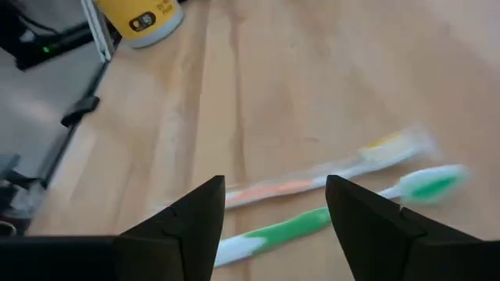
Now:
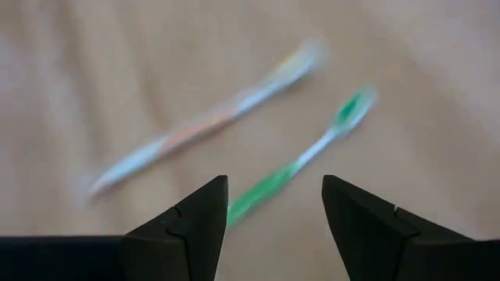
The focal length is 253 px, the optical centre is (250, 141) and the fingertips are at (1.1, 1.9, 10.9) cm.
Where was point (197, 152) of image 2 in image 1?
[261, 212]
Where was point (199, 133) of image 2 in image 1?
[267, 196]
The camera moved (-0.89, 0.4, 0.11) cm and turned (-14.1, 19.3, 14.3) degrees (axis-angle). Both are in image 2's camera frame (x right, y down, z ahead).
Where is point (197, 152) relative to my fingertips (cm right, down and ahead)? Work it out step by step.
Match in image 1: (261, 212)
Lens distortion: small
With the camera's turn undone = (261, 212) rotated by (14.1, -19.3, -14.3) degrees = (185, 155)
Disparity in x = 185 − 197 = -12 px
Pixels from centre = 185 − 250 = -65 px
Depth = (focal length × move right − pixels from centre × move ahead) ÷ disparity = (253 × (-0.89) − (-65) × 0.11) ÷ (-12) = (-225.17 − (-7.15)) ÷ (-12) = -218.02 ÷ (-12) = 18.2 cm
Right of the camera = (x − centre x) × depth ÷ focal length = (197 − 250) × 18.2 ÷ 253 = -3.8 cm
Down from the camera = (y − centre y) × depth ÷ focal length = (152 − 141) × 18.2 ÷ 253 = 0.8 cm
From the fingertips = (right, down, depth) − fingertips = (-3.8, 0.8, 18.2) − (1.1, 1.9, 10.9) = (-4.9, -1.1, 7.3) cm
Is that point where the fingertips would close? no
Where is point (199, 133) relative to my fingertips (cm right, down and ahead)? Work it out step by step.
Match in image 1: (267, 196)
Lens distortion: small
With the camera's turn undone = (267, 196) rotated by (14.1, -19.3, -14.3) degrees = (187, 138)
Disparity in x = 187 − 199 = -12 px
Pixels from centre = 187 − 250 = -63 px
Depth = (focal length × move right − pixels from centre × move ahead) ÷ disparity = (253 × (-0.89) − (-63) × 0.11) ÷ (-12) = (-225.17 − (-6.93)) ÷ (-12) = -218.24 ÷ (-12) = 18.2 cm
Right of the camera = (x − centre x) × depth ÷ focal length = (199 − 250) × 18.2 ÷ 253 = -3.7 cm
Down from the camera = (y − centre y) × depth ÷ focal length = (133 − 141) × 18.2 ÷ 253 = -0.6 cm
From the fingertips = (right, down, depth) − fingertips = (-3.7, -0.6, 18.2) − (1.1, 1.9, 10.9) = (-4.8, -2.5, 7.3) cm
Is that point where the fingertips would close? no
